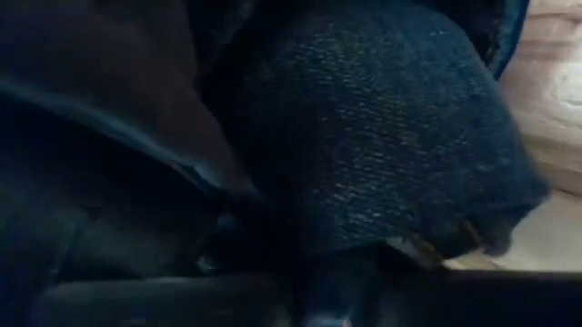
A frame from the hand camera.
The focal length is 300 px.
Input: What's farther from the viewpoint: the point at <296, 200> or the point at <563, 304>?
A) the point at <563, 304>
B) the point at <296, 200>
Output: B
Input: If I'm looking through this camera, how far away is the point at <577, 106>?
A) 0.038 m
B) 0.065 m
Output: B
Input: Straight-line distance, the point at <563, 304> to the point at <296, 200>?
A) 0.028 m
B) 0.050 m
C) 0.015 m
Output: B
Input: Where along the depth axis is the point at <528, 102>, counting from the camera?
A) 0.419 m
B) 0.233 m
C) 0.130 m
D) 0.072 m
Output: D
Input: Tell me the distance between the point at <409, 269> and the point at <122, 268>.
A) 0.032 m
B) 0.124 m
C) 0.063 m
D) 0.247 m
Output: C
